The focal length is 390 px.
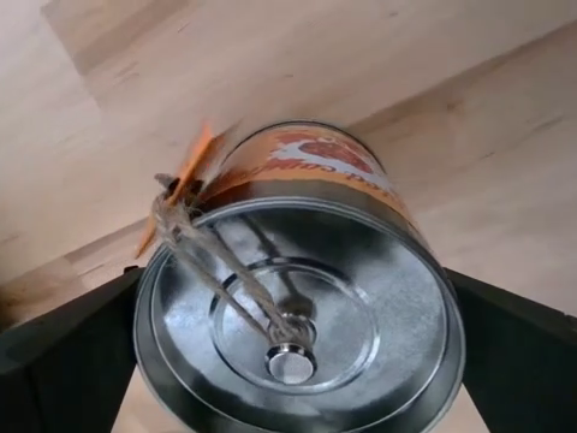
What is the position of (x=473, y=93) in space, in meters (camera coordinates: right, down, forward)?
(0.067, -0.045, 0.148)

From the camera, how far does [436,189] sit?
0.163 meters

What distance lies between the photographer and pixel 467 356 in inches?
3.59

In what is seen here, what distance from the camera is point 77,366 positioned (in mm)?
66

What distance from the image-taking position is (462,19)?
0.457 ft

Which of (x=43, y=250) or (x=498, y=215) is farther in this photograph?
(x=43, y=250)

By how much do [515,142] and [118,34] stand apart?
15.8 centimetres

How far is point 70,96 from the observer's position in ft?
0.515

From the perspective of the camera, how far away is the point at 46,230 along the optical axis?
183mm

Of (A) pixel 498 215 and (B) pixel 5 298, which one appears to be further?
(B) pixel 5 298

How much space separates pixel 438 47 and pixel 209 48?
84 millimetres

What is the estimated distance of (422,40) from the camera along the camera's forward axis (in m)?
0.142

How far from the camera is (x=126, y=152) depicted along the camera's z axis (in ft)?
0.542

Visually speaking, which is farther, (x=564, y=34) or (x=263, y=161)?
(x=564, y=34)

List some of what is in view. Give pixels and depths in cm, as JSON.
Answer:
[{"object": "metal tin", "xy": [291, 314], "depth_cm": 8.7}]

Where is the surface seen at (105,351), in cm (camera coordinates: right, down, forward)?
(-3.8, 2.8, 7.6)

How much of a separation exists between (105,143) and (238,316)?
0.383 ft

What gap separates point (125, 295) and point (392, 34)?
125 millimetres
